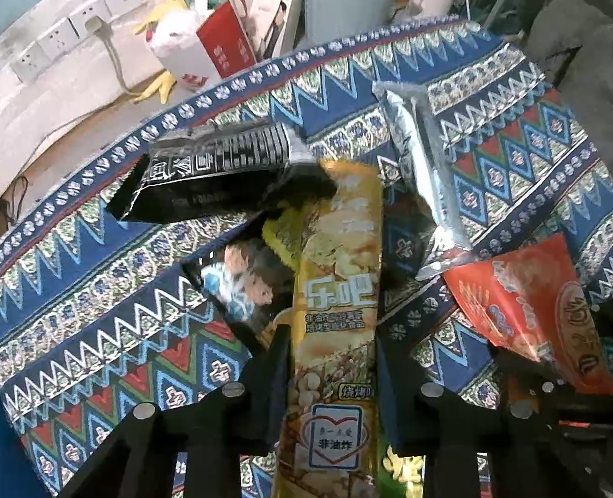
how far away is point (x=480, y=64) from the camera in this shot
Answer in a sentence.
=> The distance from the camera to point (x=480, y=64) is 0.222m.
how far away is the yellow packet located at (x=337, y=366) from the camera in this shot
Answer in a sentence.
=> The distance from the camera to the yellow packet located at (x=337, y=366) is 0.104m.
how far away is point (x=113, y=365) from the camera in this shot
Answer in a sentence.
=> The distance from the camera to point (x=113, y=365) is 0.160m.
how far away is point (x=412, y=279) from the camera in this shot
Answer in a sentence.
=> The distance from the camera to point (x=412, y=279) is 0.191m.
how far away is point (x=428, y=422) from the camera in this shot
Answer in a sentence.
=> The distance from the camera to point (x=428, y=422) is 0.066m.
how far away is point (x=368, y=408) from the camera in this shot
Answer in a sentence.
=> The distance from the camera to point (x=368, y=408) is 0.093m.
